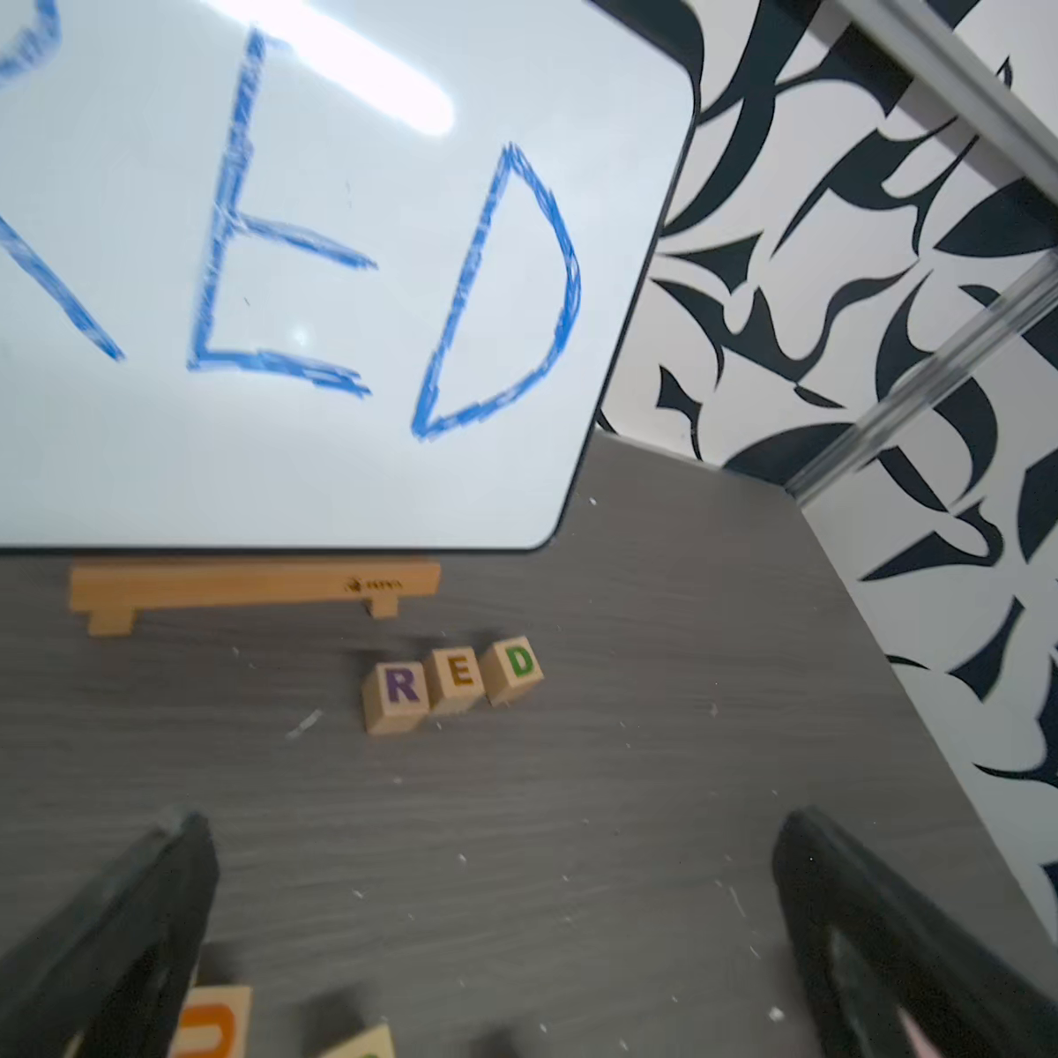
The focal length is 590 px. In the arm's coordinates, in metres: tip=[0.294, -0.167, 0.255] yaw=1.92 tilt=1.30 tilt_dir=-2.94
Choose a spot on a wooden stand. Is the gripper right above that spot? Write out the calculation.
Wooden stand: pixel (112, 585)
Going straight down, the gripper lands at: (218, 1026)
Gap right in the image ≈ -0.098 m
Gap up in the image ≈ 0.146 m
Image right, in the arm's axes = (cos(yaw), sin(yaw)) = (cos(1.92), sin(1.92)) = (-0.342, 0.940)
Image up, in the arm's axes = (-sin(yaw), cos(yaw)) = (-0.940, -0.342)
Move = gap right * image right + gap up * image up = -0.098 * (-0.342, 0.940) + 0.146 * (-0.940, -0.342) = (-0.104, -0.142) m
Goal = tip + move = (0.294, -0.167) + (-0.104, -0.142) = (0.190, -0.309) m
Length of the move = sqrt((-0.104)^2 + (-0.142)^2) = 0.176 m
Lined up (within 0.02 m)? 0.176 >= 0.02, so no
